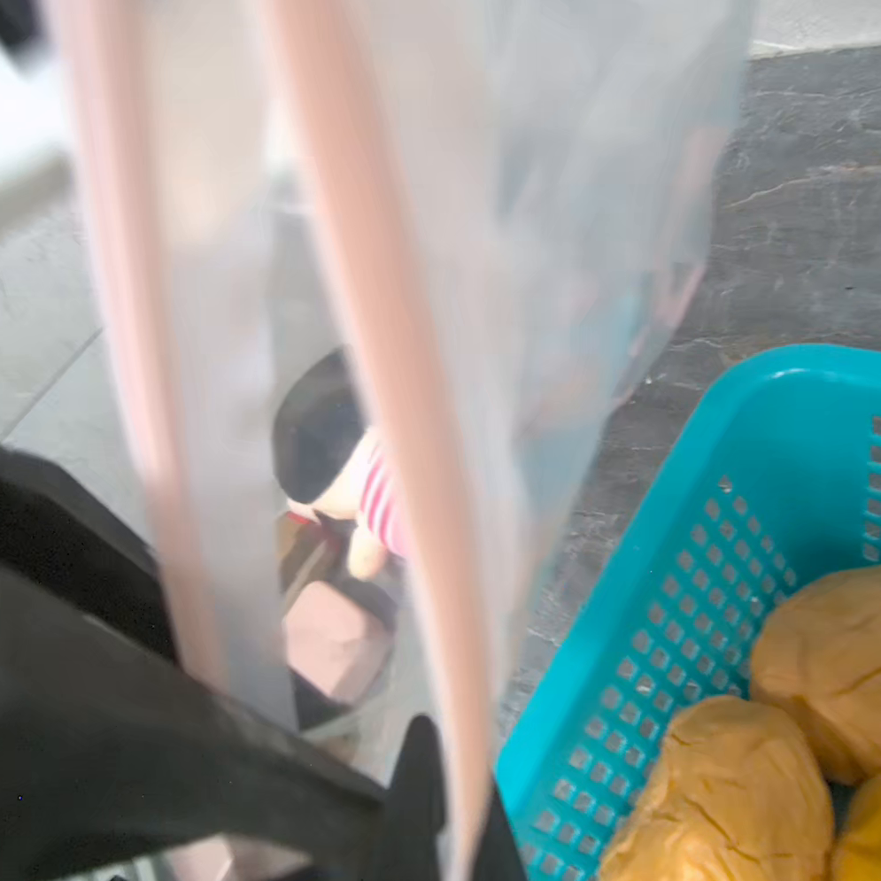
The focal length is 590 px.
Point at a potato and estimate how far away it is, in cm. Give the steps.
Location: (717, 852)
Edge pixels: (630, 815), (832, 815)
Size in pixels = 832 − 630 = 202 px
Actual size ≈ 6.1 cm
Depth = focal length × actual size ÷ size in pixels = 590 × 6.1 ÷ 202 = 17.8 cm
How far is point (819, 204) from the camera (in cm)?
38.2
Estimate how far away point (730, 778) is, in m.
0.184
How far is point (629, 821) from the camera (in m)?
0.203
